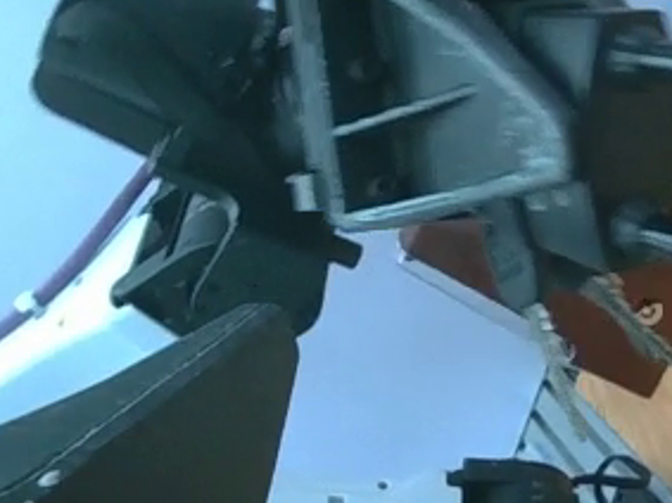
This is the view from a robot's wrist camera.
Camera-to-spot at (x=293, y=84) range, in mm? No need to be exact. Answer in a sentence. Answer: The range from the camera to the spot at (x=293, y=84) is 333 mm.
In this picture, how far from the camera is the spot at (x=594, y=176), in mm? No need to be exact. Answer in a sentence. Answer: In this image, the depth of the spot at (x=594, y=176) is roughly 193 mm.
Between the spot at (x=530, y=416) and the spot at (x=383, y=36), what's the distance, in mm? No need to be exact. Answer in a sentence. Answer: A straight line from the spot at (x=530, y=416) to the spot at (x=383, y=36) would be 691 mm long.
What distance separates the spot at (x=283, y=463) from the spot at (x=594, y=176), in mm? No need to be exact. Answer in a sentence. Answer: The spot at (x=283, y=463) and the spot at (x=594, y=176) sit about 715 mm from each other.
Depth reading at the spot at (x=77, y=435), in mm? No need to be exact. Answer in a sentence. Answer: From the lens, the spot at (x=77, y=435) is about 101 mm away.
which of the spot at (x=530, y=416) and the spot at (x=233, y=378) does the camera see from farther away
Answer in a sentence. Answer: Depth comparison of the spot at (x=530, y=416) and the spot at (x=233, y=378): the farther is the spot at (x=530, y=416).
What is the depth value of the spot at (x=383, y=36), in mm? No need to be exact. Answer in a sentence. Answer: The z-distance from the camera to the spot at (x=383, y=36) is 251 mm.
please estimate depth for the spot at (x=283, y=463)
Give it in mm. No need to be exact. Answer in a sentence. Answer: Measured from the camera, the spot at (x=283, y=463) is 878 mm away.
